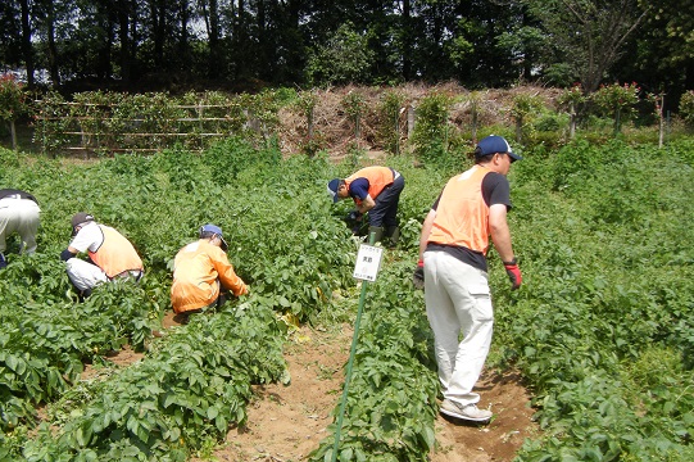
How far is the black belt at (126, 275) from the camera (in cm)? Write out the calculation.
Endpoints: (110, 278), (143, 275)
Physical span ≈ 31.0 cm
Span in pixels = √((143 − 110)² + (278 − 275)²) = 33 px
Focal length ≈ 730 px
Depth = focal length × physical span / span in pixels = 730 × 31.0 / 33 = 685.8 cm
